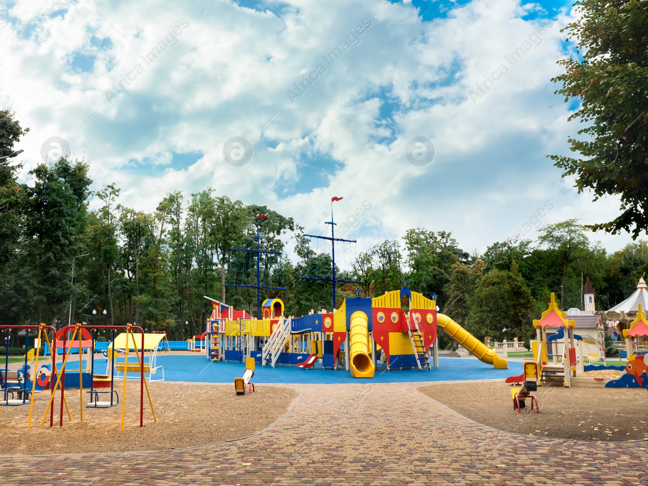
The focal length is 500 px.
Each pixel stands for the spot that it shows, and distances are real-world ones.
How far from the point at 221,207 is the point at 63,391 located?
159ft

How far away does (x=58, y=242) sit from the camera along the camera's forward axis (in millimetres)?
39284

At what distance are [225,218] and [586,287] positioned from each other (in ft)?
122

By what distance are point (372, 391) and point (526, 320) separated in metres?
29.9

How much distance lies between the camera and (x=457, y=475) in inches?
252

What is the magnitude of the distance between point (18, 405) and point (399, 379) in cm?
1376

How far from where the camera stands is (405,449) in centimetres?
785

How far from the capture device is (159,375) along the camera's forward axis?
951 inches

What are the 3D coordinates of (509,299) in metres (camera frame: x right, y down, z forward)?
(15.56, 4.69, 41.71)

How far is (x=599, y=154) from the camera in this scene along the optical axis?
9.83 m

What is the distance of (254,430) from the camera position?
9538 mm

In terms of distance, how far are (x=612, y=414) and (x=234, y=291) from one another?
49914 mm

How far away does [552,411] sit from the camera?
11.6m

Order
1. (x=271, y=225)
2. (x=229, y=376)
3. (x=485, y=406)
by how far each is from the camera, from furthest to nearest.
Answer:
(x=271, y=225) > (x=229, y=376) > (x=485, y=406)

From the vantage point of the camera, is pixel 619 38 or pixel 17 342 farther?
pixel 17 342

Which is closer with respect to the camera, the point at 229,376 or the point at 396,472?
the point at 396,472

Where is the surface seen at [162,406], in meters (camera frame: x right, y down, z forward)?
(-4.17, 4.23, 12.94)

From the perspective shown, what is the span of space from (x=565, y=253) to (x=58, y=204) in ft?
168

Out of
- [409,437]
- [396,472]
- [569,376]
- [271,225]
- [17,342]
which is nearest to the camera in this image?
[396,472]

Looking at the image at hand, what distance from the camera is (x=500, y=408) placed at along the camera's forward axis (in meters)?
12.1

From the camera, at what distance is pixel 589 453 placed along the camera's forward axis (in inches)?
294

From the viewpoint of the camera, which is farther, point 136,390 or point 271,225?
point 271,225

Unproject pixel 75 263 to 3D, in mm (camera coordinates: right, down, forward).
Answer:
(-24314, 1967, 49197)
